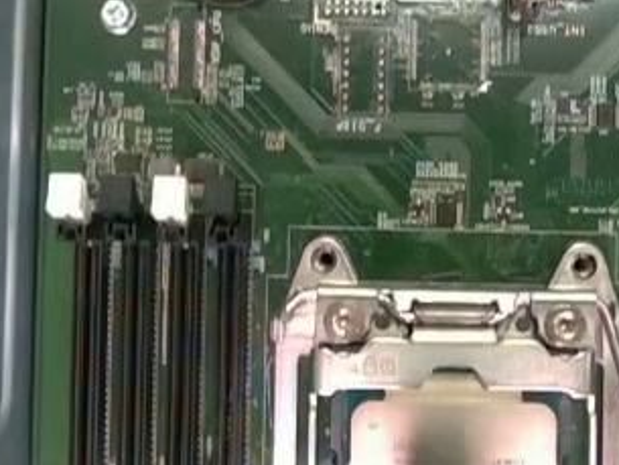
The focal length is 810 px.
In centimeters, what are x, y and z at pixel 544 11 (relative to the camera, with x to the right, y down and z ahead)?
(5.1, -4.8, 16.9)

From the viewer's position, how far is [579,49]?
0.554 feet

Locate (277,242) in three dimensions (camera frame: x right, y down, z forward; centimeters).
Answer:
(-0.7, 0.2, 17.6)

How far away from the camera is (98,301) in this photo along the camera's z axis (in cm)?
17.7

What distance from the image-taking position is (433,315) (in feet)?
0.548

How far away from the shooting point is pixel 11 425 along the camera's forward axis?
0.177 metres

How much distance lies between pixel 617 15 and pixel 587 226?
1.84 inches

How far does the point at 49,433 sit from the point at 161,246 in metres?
0.047

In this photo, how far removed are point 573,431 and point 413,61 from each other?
86 millimetres

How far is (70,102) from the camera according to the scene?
0.593ft

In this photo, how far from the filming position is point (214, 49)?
177mm

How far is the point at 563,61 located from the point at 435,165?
36mm

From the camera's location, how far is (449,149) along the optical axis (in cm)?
17.2

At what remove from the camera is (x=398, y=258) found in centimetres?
17.4

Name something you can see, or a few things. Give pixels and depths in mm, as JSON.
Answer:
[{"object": "cpu cover", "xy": [431, 358], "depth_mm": 166}]
